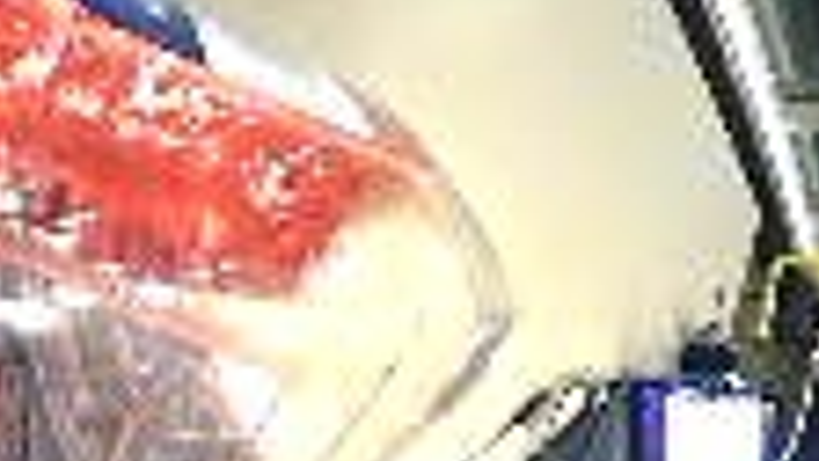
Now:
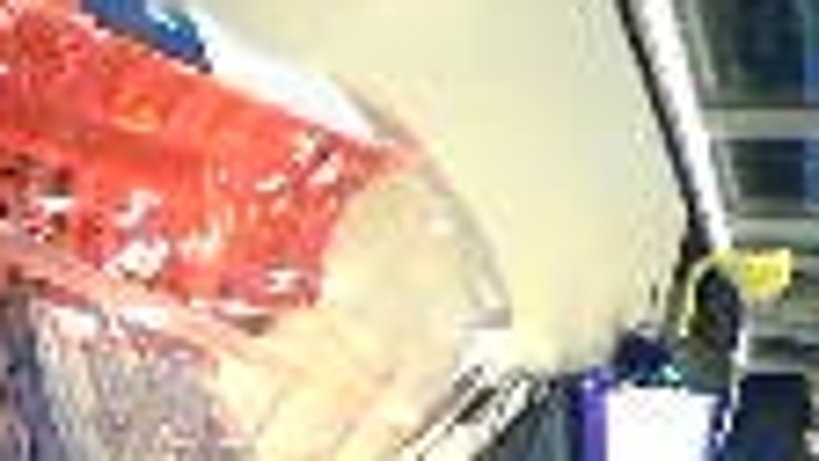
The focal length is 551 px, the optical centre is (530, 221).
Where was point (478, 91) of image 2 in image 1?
[531, 96]
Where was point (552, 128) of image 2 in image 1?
[611, 128]
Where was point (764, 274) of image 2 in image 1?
out of view
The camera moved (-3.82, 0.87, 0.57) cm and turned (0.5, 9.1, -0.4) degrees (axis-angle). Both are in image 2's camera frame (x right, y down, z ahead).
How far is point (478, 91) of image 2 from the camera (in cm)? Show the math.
Match in image 1: (531, 96)
Lens distortion: small
Corrected for the turn = (531, 96) rotated by (-0.5, -9.1, 0.4) degrees = (444, 99)
Shift in x = 444 - 478 = -34 px
Pixels from centre = 444 - 530 = -86 px
Depth = (focal length * move right - pixels from centre * move ahead) / shift = (551 * (-3.82) - (-86) * 0.57) / (-34) = (-2104.82 - (-49.02)) / (-34) = -2055.8 / (-34) = 60.5 cm
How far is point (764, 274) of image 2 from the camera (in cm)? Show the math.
Match in image 1: out of view, so can't triangulate
Depth by eye ≈ 267.2 cm
